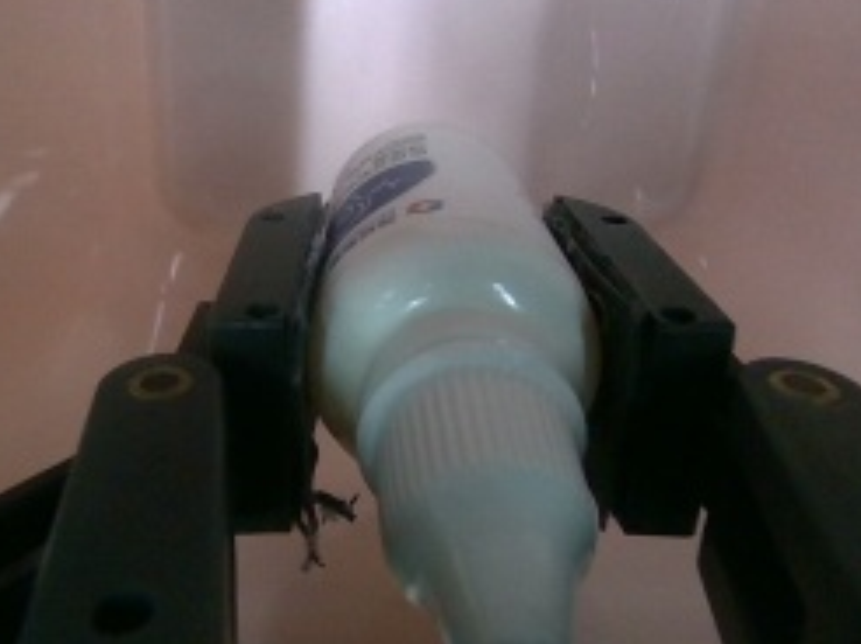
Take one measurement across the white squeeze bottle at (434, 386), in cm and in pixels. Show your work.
Physical size: about 2.9 cm
Edge pixels: (313, 386), (593, 386)
Apparent size = 593 - 313 = 280 px
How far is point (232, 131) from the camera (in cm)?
19.3
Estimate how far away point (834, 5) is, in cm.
17.6
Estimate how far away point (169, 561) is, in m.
0.051
